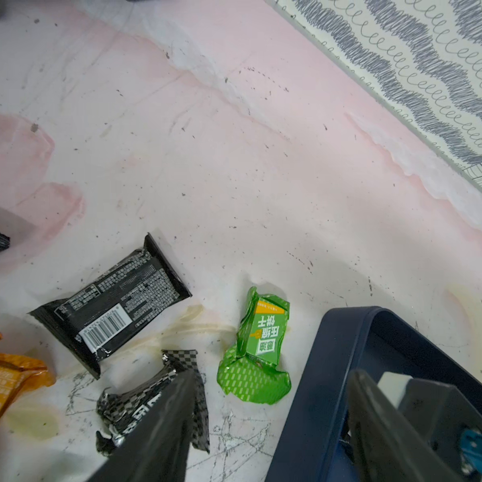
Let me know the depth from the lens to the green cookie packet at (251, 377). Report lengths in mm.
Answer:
194
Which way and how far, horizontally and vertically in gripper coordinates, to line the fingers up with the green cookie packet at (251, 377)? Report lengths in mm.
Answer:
14 to the left, 86 down
